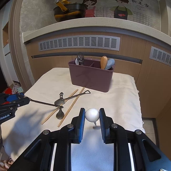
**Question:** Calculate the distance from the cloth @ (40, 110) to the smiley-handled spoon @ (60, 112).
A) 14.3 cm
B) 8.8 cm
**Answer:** B) 8.8 cm

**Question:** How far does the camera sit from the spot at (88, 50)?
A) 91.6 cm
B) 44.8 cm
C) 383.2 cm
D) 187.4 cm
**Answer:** B) 44.8 cm

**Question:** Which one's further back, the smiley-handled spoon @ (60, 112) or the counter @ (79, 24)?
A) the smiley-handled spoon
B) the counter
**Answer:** B) the counter

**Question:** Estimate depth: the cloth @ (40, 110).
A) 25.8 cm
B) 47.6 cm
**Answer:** A) 25.8 cm

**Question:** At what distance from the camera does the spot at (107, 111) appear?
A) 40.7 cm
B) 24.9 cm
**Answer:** B) 24.9 cm

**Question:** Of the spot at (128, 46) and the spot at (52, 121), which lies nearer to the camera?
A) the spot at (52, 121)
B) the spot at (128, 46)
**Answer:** A) the spot at (52, 121)

